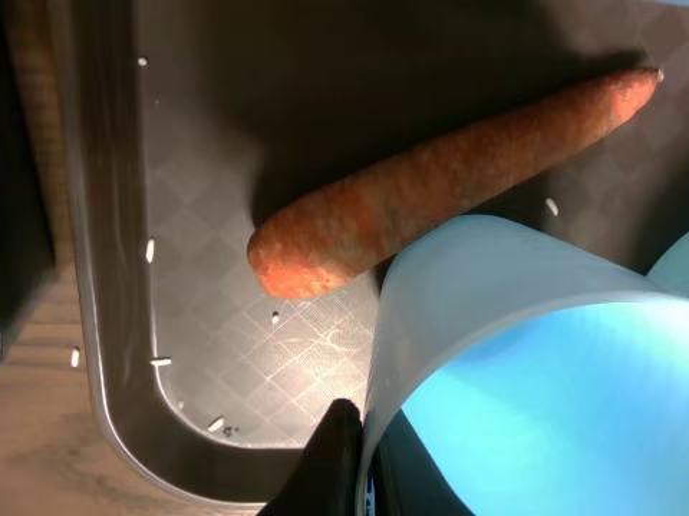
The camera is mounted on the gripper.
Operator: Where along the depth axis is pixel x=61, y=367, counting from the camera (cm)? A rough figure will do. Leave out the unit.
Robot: 16
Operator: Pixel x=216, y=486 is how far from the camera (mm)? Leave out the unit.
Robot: 167
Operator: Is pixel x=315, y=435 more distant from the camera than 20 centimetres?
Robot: no
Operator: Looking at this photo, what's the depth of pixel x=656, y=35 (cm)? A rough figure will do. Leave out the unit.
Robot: 14
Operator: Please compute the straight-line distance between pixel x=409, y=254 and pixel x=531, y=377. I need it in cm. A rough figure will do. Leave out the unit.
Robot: 5
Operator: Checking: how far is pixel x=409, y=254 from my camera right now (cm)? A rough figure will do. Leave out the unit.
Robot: 14
